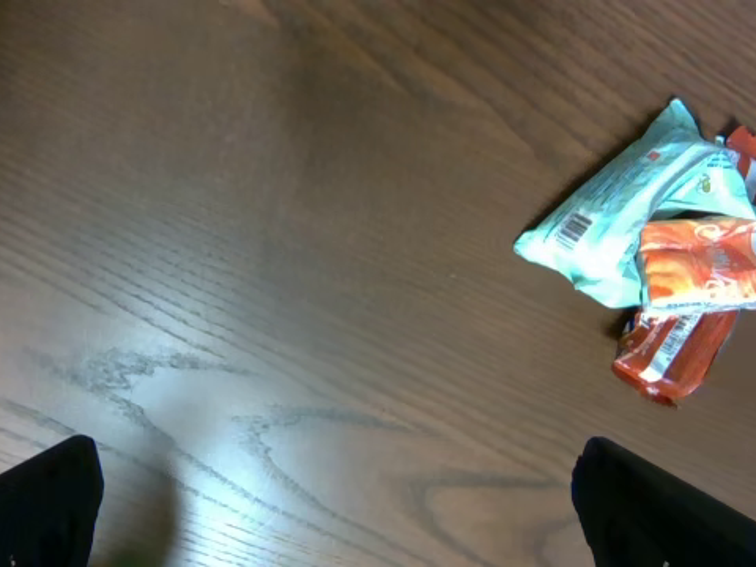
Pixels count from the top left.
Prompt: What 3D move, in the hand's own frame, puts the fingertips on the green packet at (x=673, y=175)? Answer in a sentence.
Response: The green packet at (x=673, y=175) is 175 mm right, 7 mm up and 191 mm forward.

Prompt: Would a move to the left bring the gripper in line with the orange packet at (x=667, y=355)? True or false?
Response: false

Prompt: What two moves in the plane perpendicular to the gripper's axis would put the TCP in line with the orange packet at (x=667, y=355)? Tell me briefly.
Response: Move the gripper 194 mm right and 96 mm down.

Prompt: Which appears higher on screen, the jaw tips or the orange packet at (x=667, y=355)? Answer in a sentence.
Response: The orange packet at (x=667, y=355) is higher in the frame.

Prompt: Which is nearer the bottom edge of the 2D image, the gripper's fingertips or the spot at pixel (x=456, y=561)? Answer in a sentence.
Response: The spot at pixel (x=456, y=561) is closer to the bottom edge than the gripper's fingertips.

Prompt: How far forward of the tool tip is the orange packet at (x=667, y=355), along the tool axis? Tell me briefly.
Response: 179 mm.

